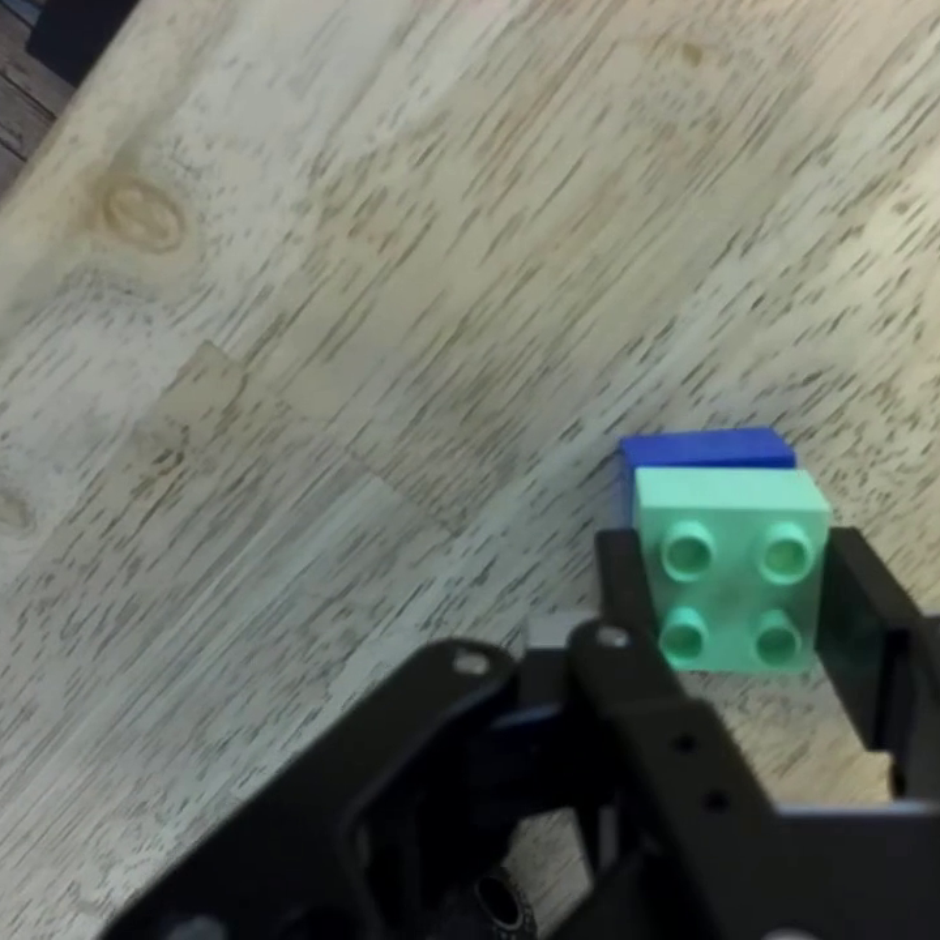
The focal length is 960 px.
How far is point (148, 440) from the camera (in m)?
0.188
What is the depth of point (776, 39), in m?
0.170
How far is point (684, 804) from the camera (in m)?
0.088
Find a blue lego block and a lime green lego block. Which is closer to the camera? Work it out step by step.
Blue lego block: at (708, 448), depth ≈ 18.4 cm
Lime green lego block: at (742, 594), depth ≈ 16.2 cm
Comparison: 16.2 < 18.4
Closer to the camera: lime green lego block
